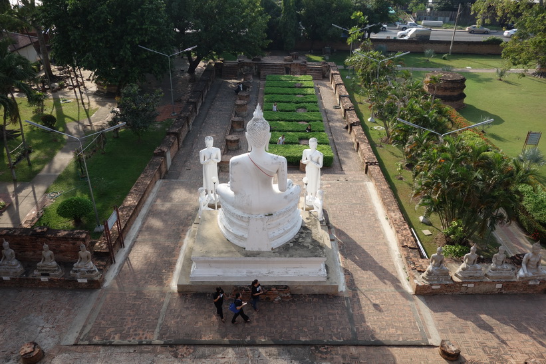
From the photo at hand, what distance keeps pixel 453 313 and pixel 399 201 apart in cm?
614

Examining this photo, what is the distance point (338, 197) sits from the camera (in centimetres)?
1695

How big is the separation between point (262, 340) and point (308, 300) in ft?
6.25

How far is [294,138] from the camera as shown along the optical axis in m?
21.8

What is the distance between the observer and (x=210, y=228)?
42.7 ft

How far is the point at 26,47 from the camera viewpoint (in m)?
33.0

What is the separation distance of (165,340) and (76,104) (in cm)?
2035

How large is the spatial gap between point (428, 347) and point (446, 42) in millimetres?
38839

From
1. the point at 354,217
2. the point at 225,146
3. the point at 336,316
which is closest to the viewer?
the point at 336,316

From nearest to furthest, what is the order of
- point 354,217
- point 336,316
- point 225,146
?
point 336,316 < point 354,217 < point 225,146

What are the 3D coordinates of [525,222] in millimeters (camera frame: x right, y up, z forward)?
(9111, -1463, 15586)

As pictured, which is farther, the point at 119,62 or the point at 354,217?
the point at 119,62

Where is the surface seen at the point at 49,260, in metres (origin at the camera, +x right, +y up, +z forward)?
(-6.19, -2.18, 11.98)

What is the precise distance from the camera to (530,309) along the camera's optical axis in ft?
38.7

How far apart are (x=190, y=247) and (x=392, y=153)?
12.1 meters

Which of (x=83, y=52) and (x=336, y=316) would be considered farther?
(x=83, y=52)

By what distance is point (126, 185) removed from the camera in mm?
17891

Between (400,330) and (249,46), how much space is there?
77.6 feet

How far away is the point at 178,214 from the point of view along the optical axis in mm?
15688

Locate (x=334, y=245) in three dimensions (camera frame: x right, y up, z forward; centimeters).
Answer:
(198, -207, 1398)

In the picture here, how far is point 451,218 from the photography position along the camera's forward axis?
46.9ft

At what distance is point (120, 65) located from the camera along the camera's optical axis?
76.6 feet

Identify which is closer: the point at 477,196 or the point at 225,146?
the point at 477,196
